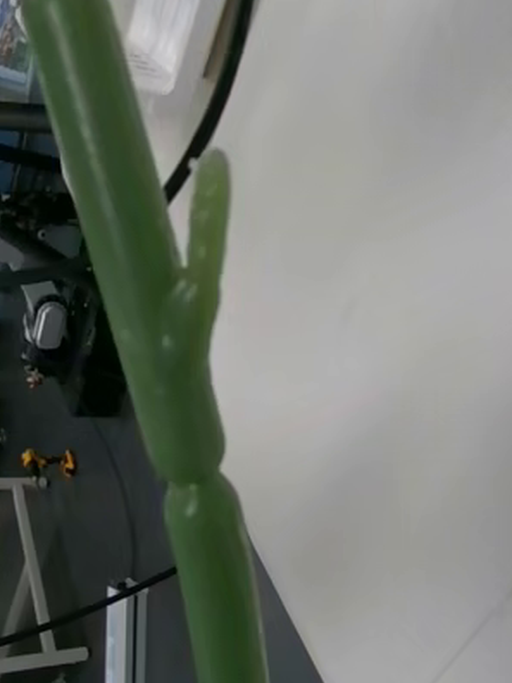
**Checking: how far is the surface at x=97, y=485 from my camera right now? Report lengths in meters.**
2.711 meters

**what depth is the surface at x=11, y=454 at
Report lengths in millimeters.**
3952 millimeters

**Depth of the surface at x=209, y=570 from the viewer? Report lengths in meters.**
0.071 meters

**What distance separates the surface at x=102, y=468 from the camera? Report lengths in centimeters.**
267.4 centimeters

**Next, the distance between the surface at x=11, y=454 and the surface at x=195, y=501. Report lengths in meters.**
4.196 meters

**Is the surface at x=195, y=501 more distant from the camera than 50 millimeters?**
Yep

